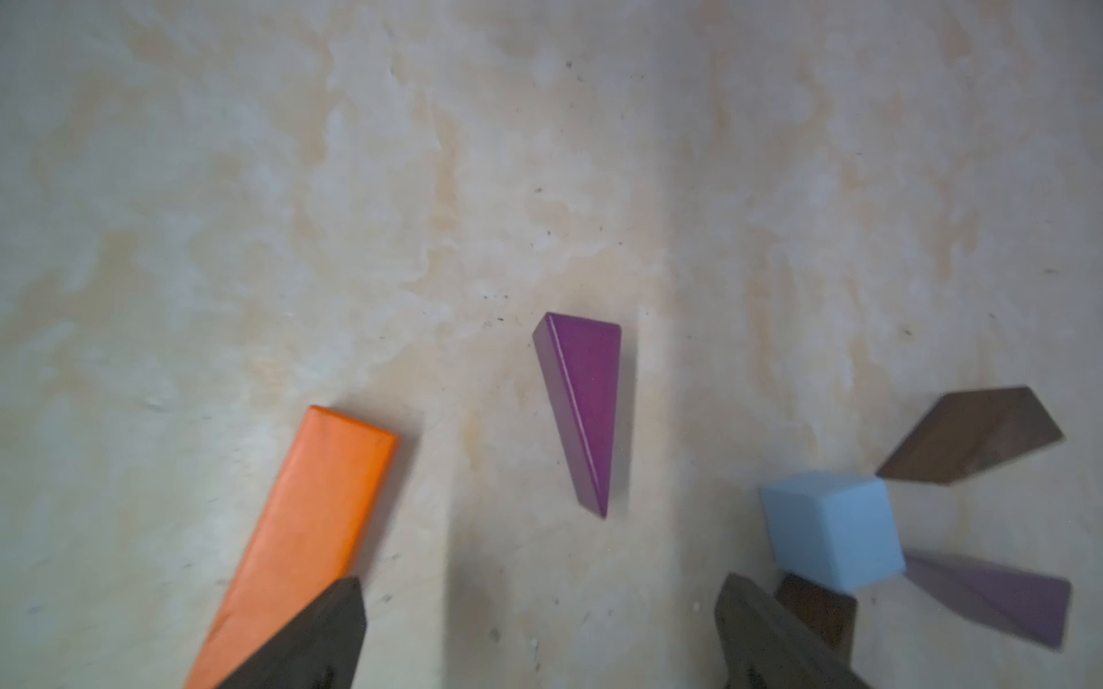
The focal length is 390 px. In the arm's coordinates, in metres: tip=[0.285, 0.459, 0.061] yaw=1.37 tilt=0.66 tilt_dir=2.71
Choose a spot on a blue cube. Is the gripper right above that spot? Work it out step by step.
Blue cube: pixel (832, 531)
Spot straight below the gripper: (523, 539)
Gap right in the image: about 0.100 m
Gap up in the image: about 0.007 m
Image right, in the arm's axes = (cos(yaw), sin(yaw)) = (cos(1.37), sin(1.37)) = (0.199, 0.980)
Image up, in the arm's axes = (-sin(yaw), cos(yaw)) = (-0.980, 0.199)
Move = gap right * image right + gap up * image up = 0.100 * (0.199, 0.980) + 0.007 * (-0.980, 0.199) = (0.013, 0.099) m
Goal = tip + move = (0.285, 0.459) + (0.013, 0.099) = (0.298, 0.558) m
Distance to move = sqrt(0.013^2 + 0.099^2) = 0.100 m
Lined up (within 0.02 m)? 0.100 >= 0.02, so no
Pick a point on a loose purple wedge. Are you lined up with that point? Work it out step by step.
Loose purple wedge: pixel (581, 411)
Spot straight below the gripper: (523, 539)
Gap right in the image: about 0.015 m
Gap up in the image: about 0.042 m
Image right, in the arm's axes = (cos(yaw), sin(yaw)) = (cos(1.37), sin(1.37)) = (0.199, 0.980)
Image up, in the arm's axes = (-sin(yaw), cos(yaw)) = (-0.980, 0.199)
Move = gap right * image right + gap up * image up = 0.015 * (0.199, 0.980) + 0.042 * (-0.980, 0.199) = (-0.038, 0.023) m
Goal = tip + move = (0.285, 0.459) + (-0.038, 0.023) = (0.247, 0.482) m
Distance to move = sqrt((-0.038)^2 + 0.023^2) = 0.044 m
Lined up (within 0.02 m)? 0.044 >= 0.02, so no
